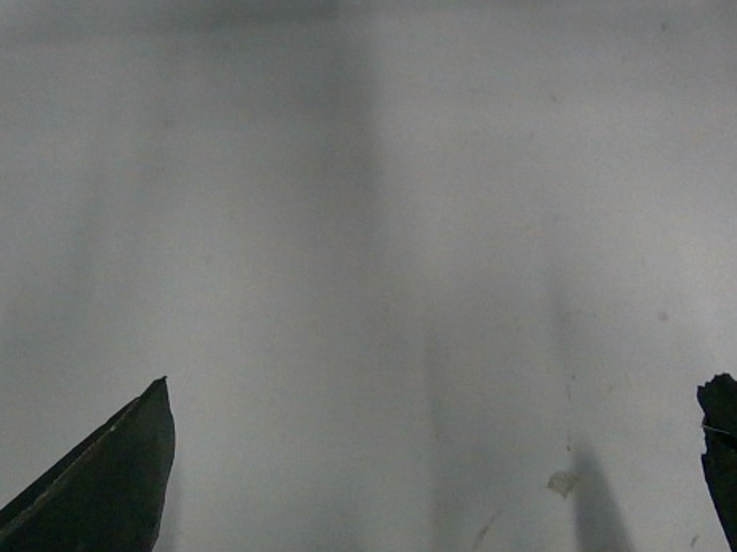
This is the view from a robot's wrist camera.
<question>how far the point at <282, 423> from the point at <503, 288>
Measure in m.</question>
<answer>0.059 m</answer>
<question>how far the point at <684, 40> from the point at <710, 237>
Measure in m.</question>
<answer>0.063 m</answer>
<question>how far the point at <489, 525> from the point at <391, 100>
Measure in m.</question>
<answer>0.114 m</answer>
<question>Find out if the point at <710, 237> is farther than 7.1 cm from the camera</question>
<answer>yes</answer>
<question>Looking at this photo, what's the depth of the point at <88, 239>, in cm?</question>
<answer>17.4 cm</answer>
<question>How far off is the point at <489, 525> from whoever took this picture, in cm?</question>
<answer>12.9 cm</answer>
